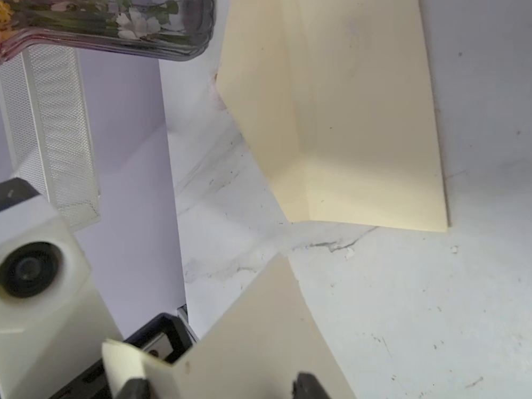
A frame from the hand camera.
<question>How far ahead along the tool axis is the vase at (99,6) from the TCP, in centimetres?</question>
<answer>Around 32.3 centimetres to go.</answer>
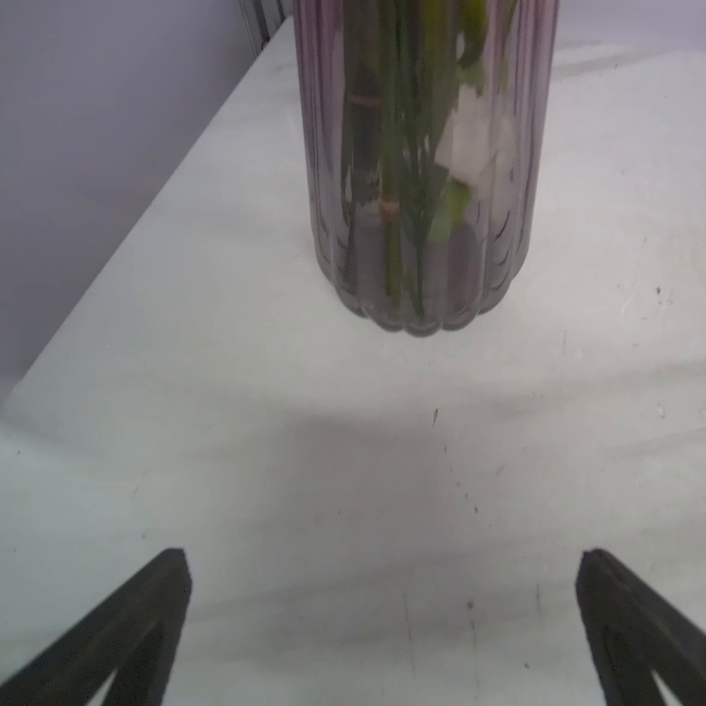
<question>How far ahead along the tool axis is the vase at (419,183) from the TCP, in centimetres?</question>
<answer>Around 7.4 centimetres to go.</answer>
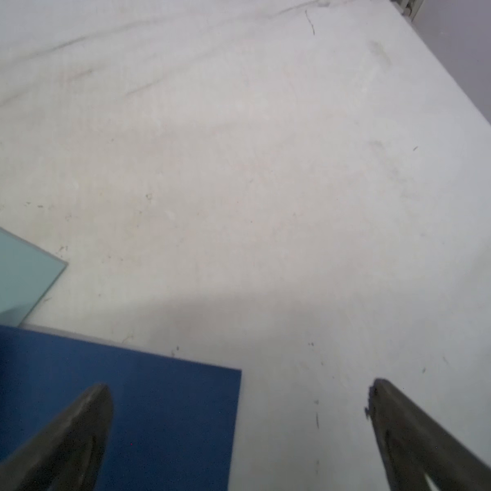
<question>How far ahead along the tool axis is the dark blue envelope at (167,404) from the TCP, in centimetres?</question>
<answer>Around 0.9 centimetres to go.</answer>
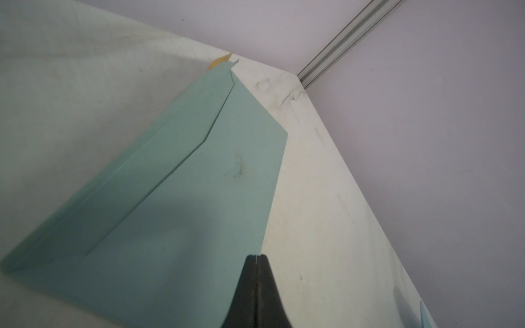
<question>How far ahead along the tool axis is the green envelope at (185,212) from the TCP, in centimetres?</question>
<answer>Around 3.1 centimetres to go.</answer>
